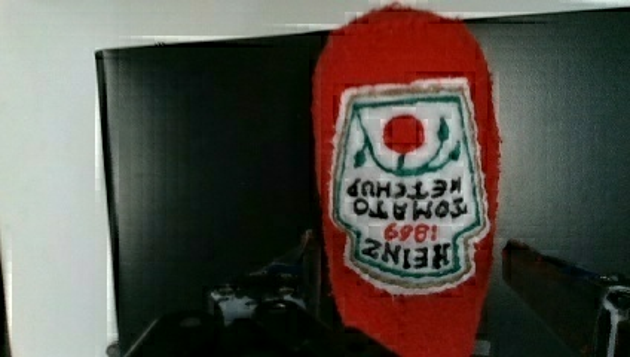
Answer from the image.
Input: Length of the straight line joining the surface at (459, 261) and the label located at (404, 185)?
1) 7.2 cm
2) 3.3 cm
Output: 2
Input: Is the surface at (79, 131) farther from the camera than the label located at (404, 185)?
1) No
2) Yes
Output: 2
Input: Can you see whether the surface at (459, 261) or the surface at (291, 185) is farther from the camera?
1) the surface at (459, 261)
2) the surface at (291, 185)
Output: 2
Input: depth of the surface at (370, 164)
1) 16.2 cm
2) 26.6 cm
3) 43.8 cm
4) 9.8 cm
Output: 1
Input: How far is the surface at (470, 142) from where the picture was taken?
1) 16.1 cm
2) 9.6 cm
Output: 1
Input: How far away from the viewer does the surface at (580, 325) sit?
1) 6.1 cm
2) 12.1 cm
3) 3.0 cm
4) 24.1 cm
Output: 2
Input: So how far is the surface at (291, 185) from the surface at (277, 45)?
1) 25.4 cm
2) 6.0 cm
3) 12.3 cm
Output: 2
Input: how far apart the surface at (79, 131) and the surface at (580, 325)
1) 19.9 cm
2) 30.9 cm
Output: 1
